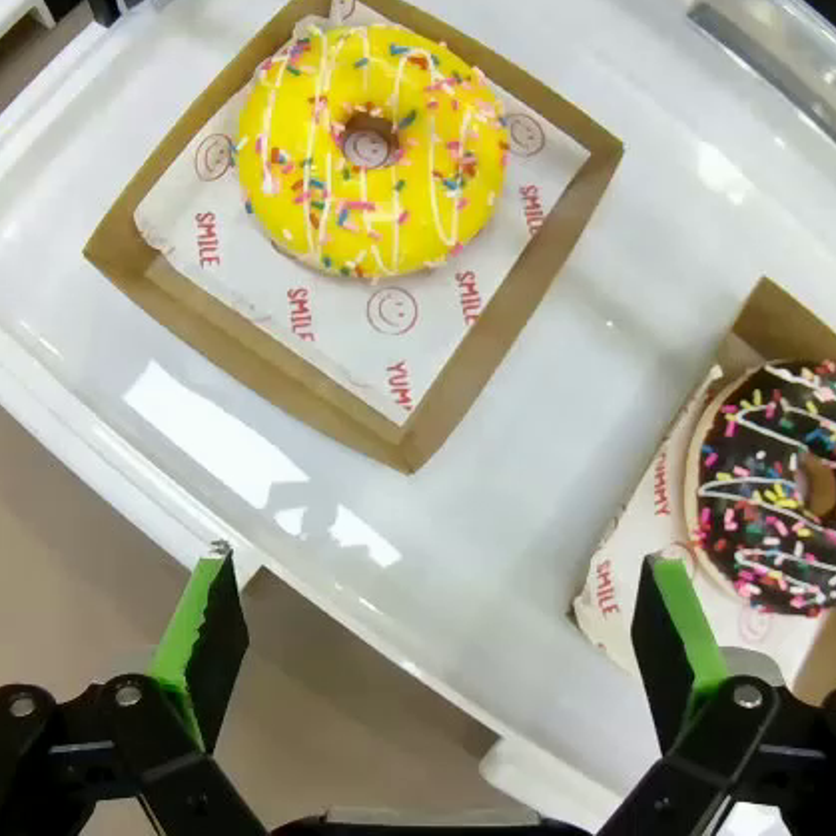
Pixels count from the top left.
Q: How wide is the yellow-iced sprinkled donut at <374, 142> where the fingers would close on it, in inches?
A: about 3.5in
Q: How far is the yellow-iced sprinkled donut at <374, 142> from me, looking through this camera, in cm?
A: about 24.7cm
